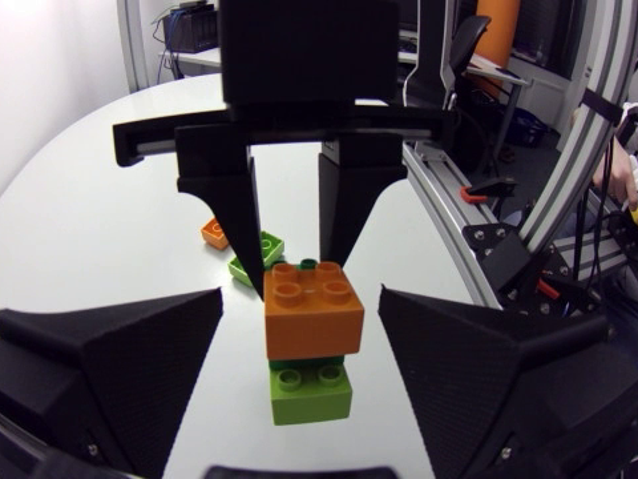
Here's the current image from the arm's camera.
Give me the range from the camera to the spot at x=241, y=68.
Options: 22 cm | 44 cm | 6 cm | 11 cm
6 cm
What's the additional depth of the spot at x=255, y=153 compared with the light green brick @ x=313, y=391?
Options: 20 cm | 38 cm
38 cm
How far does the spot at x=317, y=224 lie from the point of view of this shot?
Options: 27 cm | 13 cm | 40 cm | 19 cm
40 cm
